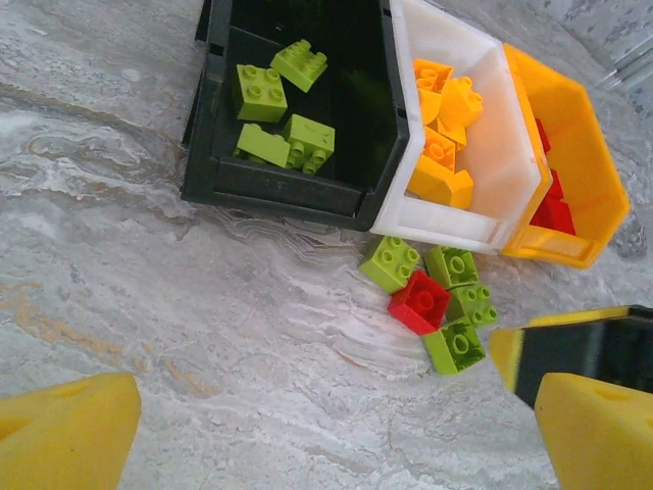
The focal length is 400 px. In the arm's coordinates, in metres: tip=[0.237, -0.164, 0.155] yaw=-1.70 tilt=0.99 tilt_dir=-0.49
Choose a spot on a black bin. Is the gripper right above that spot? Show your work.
Black bin: at (275, 192)
Spot straight below the gripper: (206, 419)
Error right in the image ≈ 0.015 m
Error up in the image ≈ 0.120 m
Image right, in the arm's axes = (cos(yaw), sin(yaw)) = (cos(-1.70), sin(-1.70)) = (-0.129, -0.992)
Image up, in the arm's axes = (-sin(yaw), cos(yaw)) = (0.992, -0.129)
Move = error right × image right + error up × image up = 0.015 × (-0.129, -0.992) + 0.120 × (0.992, -0.129) = (0.117, -0.030) m
Target = tip + move = (0.237, -0.164) + (0.117, -0.030) = (0.354, -0.194) m
Distance to move = √(0.117² + (-0.030)²) = 0.121 m
Lined up (within 0.02 m)? 0.121 ≥ 0.02, so no
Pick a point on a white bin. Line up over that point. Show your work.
White bin: at (439, 221)
Spot straight below the gripper: (206, 419)
Error right in the image ≈ 0.135 m
Error up in the image ≈ 0.131 m
Image right, in the arm's axes = (cos(yaw), sin(yaw)) = (cos(-1.70), sin(-1.70)) = (-0.129, -0.992)
Image up, in the arm's axes = (-sin(yaw), cos(yaw)) = (0.992, -0.129)
Move = error right × image right + error up × image up = 0.135 × (-0.129, -0.992) + 0.131 × (0.992, -0.129) = (0.113, -0.151) m
Target = tip + move = (0.237, -0.164) + (0.113, -0.151) = (0.350, -0.315) m
Distance to move = √(0.113² + (-0.151)²) = 0.189 m
Lined up before moving (within 0.02 m)? 0.189 ≥ 0.02, so no
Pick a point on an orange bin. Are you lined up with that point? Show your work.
Orange bin: at (582, 134)
Spot straight below the gripper: (206, 419)
Error right in the image ≈ 0.307 m
Error up in the image ≈ 0.258 m
Image right, in the arm's axes = (cos(yaw), sin(yaw)) = (cos(-1.70), sin(-1.70)) = (-0.129, -0.992)
Image up, in the arm's axes = (-sin(yaw), cos(yaw)) = (0.992, -0.129)
Move = error right × image right + error up × image up = 0.307 × (-0.129, -0.992) + 0.258 × (0.992, -0.129) = (0.216, -0.338) m
Target = tip + move = (0.237, -0.164) + (0.216, -0.338) = (0.453, -0.502) m
Distance to move = √(0.216² + (-0.338)²) = 0.401 m
Lined up (within 0.02 m)? 0.401 ≥ 0.02, so no
